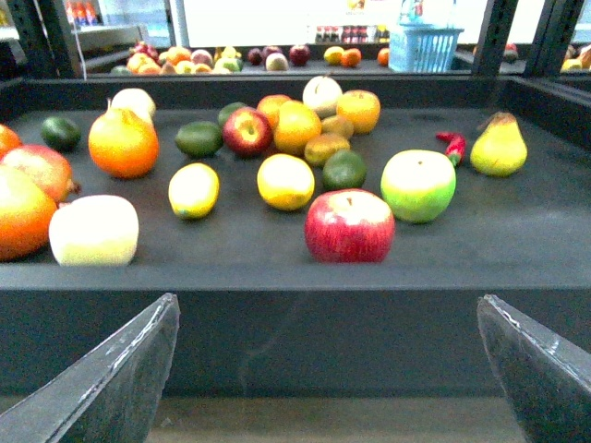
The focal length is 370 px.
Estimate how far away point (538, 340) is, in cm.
7.8
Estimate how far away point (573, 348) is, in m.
0.075
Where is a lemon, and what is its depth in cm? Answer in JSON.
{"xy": [193, 190], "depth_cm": 43.9}
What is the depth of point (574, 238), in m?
0.415
